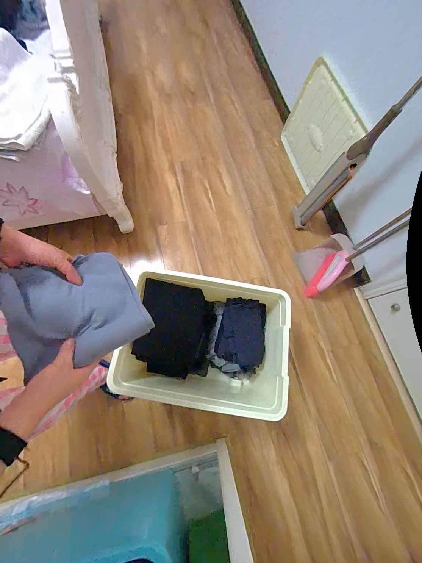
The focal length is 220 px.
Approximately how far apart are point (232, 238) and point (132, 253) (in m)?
0.566

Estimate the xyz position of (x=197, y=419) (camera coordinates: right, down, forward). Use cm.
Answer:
(-6.1, 60.6, 95.0)

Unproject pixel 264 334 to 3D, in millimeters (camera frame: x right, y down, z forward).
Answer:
(206, 206, 836)

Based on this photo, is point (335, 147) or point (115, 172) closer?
point (335, 147)

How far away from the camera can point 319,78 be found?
100.7 centimetres

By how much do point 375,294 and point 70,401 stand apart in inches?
52.05

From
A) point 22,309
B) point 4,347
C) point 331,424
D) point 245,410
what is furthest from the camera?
point 331,424

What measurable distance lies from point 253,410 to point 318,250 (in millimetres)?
860

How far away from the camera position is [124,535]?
64.1 centimetres

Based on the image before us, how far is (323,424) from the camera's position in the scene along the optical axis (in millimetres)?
994

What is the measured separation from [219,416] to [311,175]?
4.368 feet

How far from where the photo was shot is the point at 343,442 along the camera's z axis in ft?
3.078

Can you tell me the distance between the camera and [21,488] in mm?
868

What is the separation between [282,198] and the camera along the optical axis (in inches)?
50.78

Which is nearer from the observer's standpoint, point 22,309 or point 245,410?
point 22,309

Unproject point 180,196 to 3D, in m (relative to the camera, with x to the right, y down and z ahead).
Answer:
(-0.186, -0.513, 1.303)

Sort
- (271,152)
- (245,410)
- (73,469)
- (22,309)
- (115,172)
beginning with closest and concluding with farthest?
1. (22,309)
2. (245,410)
3. (73,469)
4. (115,172)
5. (271,152)

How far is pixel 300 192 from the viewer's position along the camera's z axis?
1247mm

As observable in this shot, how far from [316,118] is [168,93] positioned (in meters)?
0.995

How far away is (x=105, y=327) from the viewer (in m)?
0.375

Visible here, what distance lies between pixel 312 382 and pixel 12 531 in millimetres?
1205

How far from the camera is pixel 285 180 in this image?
4.242 feet

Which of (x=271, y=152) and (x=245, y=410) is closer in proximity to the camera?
(x=245, y=410)
